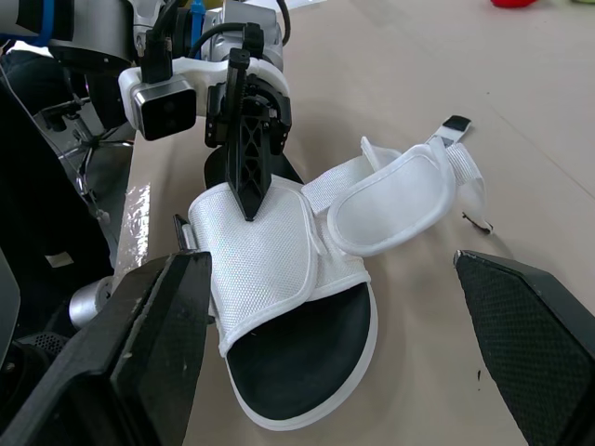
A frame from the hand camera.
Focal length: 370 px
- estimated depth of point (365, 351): 20 cm
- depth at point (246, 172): 24 cm
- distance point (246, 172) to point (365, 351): 13 cm
